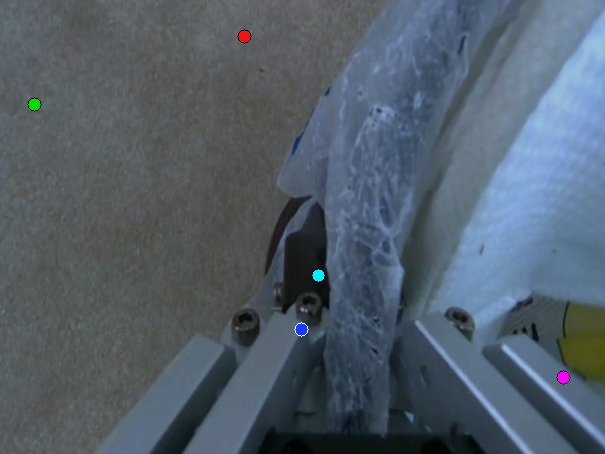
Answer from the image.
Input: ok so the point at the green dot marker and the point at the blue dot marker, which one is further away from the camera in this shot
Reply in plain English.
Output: The point at the green dot marker, it's more distant.
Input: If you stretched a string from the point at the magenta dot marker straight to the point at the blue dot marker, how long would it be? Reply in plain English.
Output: The distance is about 6.2cm.
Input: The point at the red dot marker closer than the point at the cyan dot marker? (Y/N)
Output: N.
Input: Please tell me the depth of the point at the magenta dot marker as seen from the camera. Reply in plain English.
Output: Its depth is about 7.3cm.
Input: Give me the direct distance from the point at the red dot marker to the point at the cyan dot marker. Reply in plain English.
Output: The distance is about 38.8cm.
